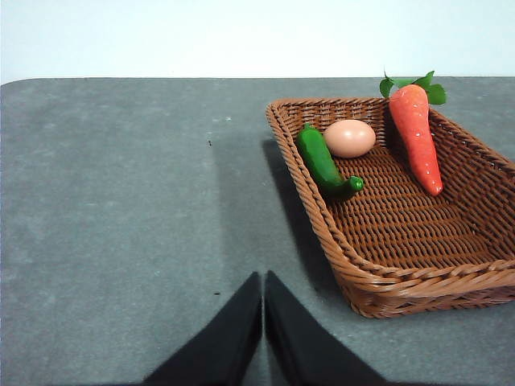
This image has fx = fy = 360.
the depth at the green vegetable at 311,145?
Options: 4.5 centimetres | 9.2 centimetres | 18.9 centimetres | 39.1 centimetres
39.1 centimetres
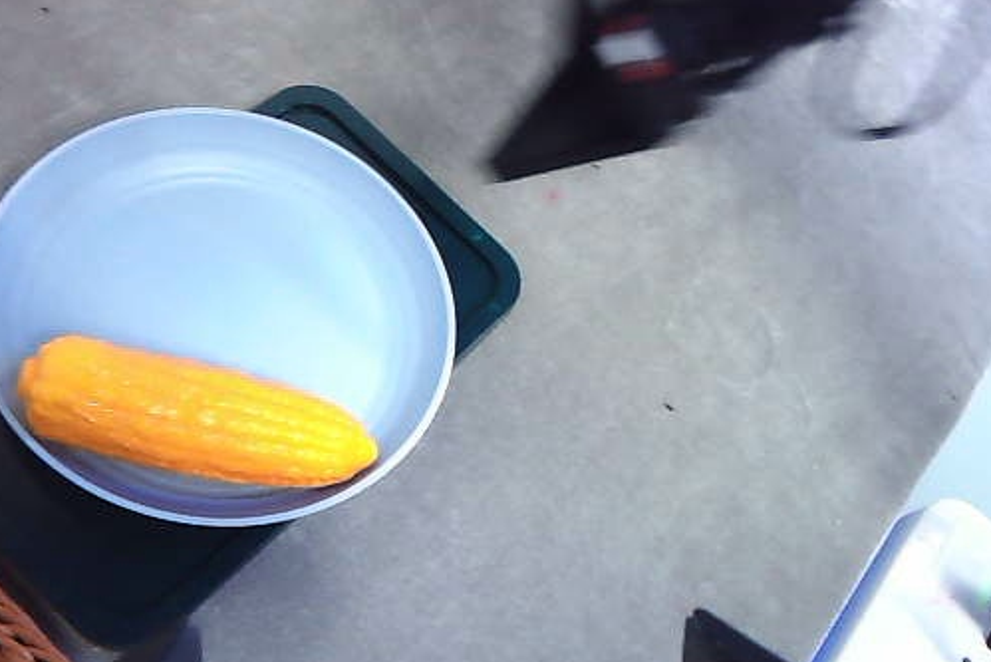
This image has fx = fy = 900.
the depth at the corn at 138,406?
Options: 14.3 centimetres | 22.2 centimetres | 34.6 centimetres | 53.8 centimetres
34.6 centimetres
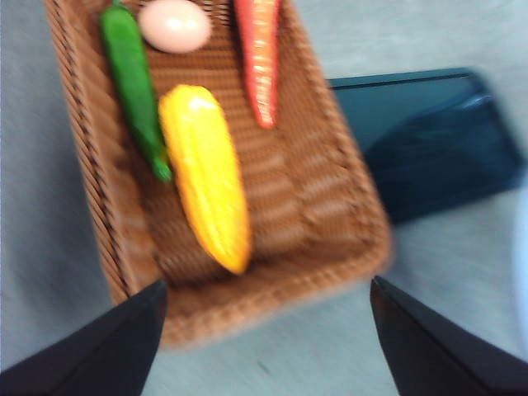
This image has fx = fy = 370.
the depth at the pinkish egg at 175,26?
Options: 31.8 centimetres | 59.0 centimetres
31.8 centimetres
